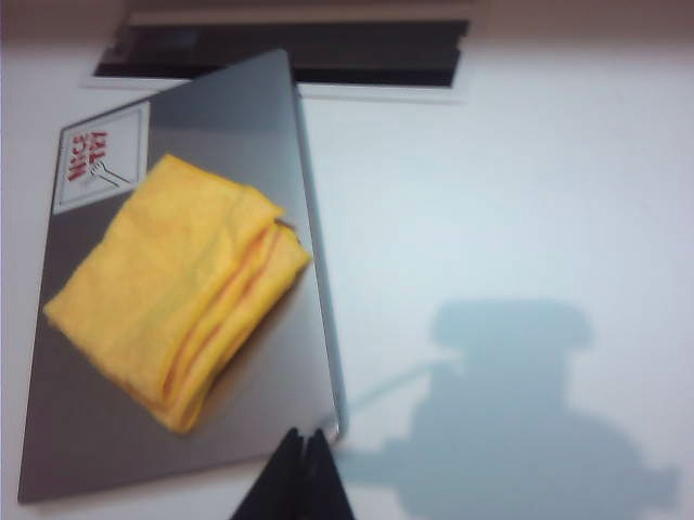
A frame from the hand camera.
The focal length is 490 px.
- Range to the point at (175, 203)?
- Around 36.2 centimetres.
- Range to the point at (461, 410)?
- Around 29.3 centimetres.
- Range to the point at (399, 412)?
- Around 30.2 centimetres.
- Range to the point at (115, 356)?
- Around 32.1 centimetres.
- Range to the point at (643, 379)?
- Around 27.2 centimetres.
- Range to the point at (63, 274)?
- Around 39.3 centimetres.
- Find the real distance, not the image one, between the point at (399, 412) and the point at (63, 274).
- Around 28.5 centimetres.
